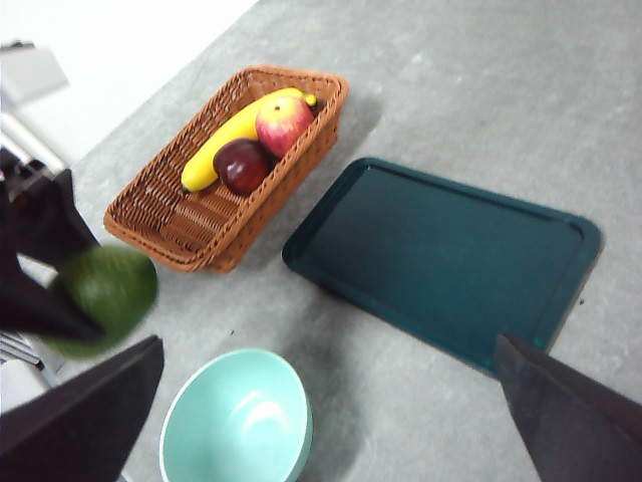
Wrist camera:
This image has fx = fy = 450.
Question: In the wrist view, how should the gripper be shifted to sit in line with the bowl @ [237, 426], in inches?
Answer: left by 3.1, then down by 8.6

Question: What is the projected distance from the fingertips to the bowl @ [237, 426] along the approach direction, in inches? Just the number.
Answer: 7.9

Question: Based on this wrist cam shot, is the wicker basket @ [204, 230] left of where the TCP is now? True or false?
Answer: True.

Question: After a 6 inches push forward along its pointing axis, is the end effector still shy of the wicker basket? True or false?
Answer: True.

